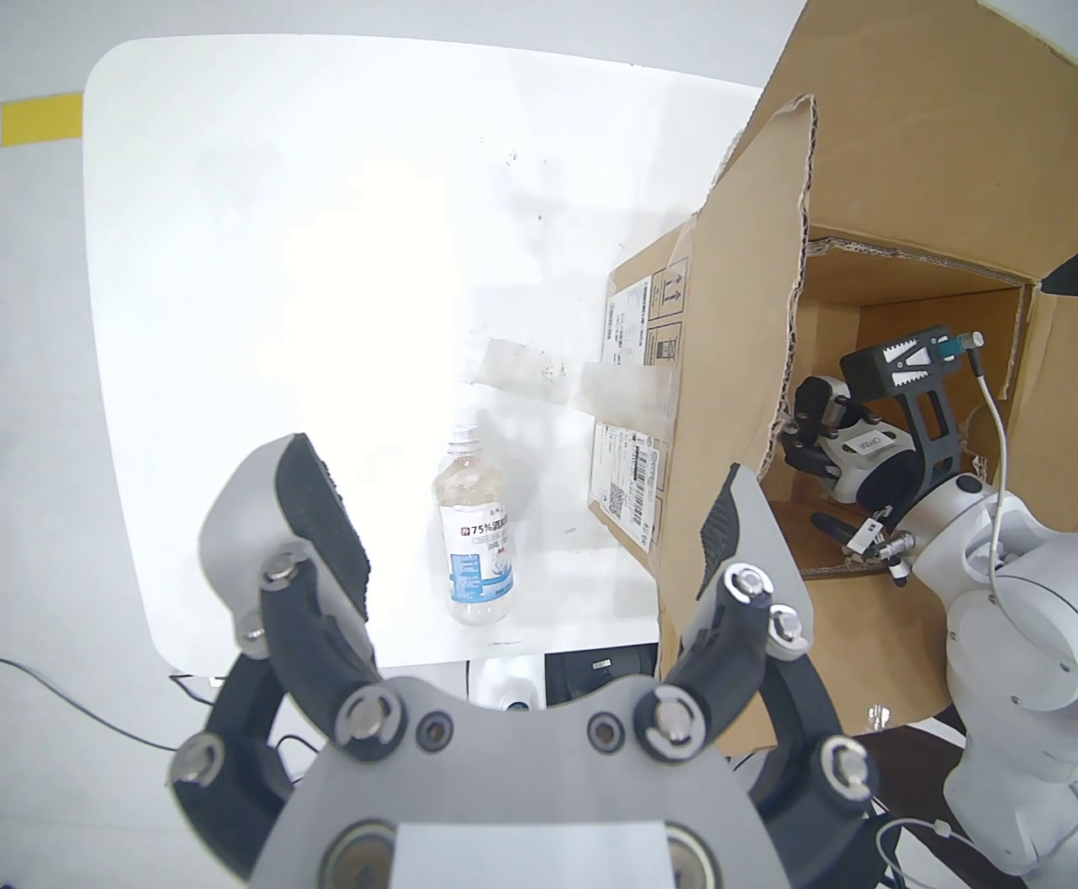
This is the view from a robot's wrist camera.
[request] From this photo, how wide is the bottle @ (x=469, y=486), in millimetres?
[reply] around 57mm
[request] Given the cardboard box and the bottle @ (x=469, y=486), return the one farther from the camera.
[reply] the bottle
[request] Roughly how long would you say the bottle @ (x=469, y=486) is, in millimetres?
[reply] around 183mm
